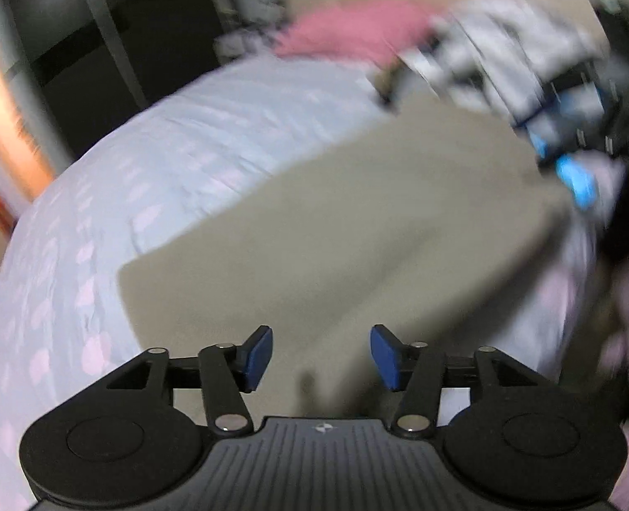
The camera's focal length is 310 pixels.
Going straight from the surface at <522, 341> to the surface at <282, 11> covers 2110mm.
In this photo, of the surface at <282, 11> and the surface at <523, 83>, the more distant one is the surface at <282, 11>.
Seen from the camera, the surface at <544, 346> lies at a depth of 208mm.
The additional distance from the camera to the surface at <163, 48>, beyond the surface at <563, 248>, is 1407mm.
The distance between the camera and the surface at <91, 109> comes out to 1573mm.
